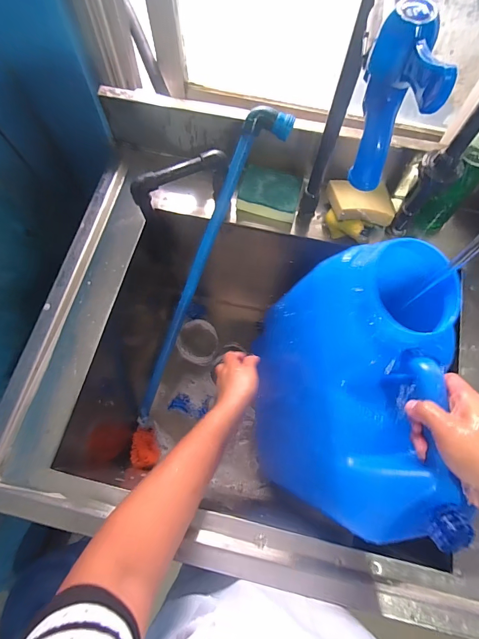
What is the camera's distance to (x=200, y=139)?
59.3cm

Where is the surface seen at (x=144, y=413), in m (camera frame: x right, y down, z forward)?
(-0.202, 0.200, 0.763)

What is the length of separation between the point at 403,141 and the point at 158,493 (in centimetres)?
56.7

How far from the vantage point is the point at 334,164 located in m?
0.568

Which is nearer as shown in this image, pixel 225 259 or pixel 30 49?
pixel 30 49

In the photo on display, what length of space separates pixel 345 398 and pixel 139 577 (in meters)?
0.265

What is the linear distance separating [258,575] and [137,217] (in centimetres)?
54.0

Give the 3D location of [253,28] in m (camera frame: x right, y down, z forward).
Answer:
(0.022, -0.475, 0.586)

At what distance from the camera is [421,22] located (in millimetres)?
168

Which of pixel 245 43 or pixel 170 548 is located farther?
pixel 245 43

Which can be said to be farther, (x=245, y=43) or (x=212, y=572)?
(x=245, y=43)

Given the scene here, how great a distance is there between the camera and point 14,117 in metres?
0.589

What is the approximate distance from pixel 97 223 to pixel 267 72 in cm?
39.9

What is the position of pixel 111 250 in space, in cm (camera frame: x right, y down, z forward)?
(-20.3, -11.0, 57.2)

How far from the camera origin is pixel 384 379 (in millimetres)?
401

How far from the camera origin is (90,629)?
0.247 meters

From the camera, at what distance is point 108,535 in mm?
327

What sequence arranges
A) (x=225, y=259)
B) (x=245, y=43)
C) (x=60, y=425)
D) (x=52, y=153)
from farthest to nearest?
(x=225, y=259), (x=52, y=153), (x=245, y=43), (x=60, y=425)

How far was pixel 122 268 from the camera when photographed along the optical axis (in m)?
0.561

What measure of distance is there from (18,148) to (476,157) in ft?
2.314

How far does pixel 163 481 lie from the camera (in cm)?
37.4

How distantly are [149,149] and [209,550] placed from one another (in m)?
0.643

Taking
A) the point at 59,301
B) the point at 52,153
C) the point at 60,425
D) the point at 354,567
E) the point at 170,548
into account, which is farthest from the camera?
the point at 52,153
